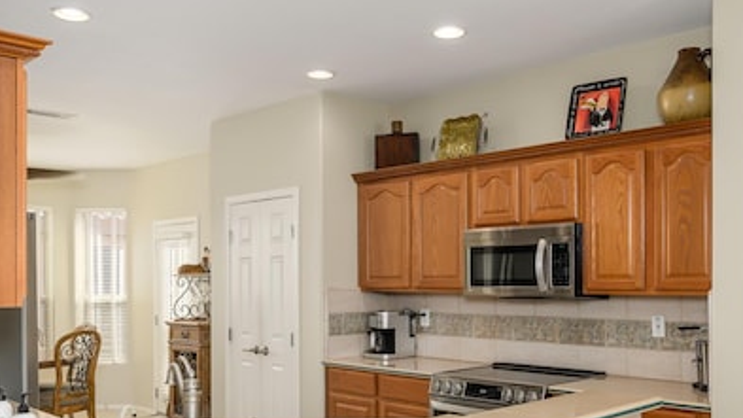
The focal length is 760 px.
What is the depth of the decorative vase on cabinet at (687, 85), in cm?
360.9
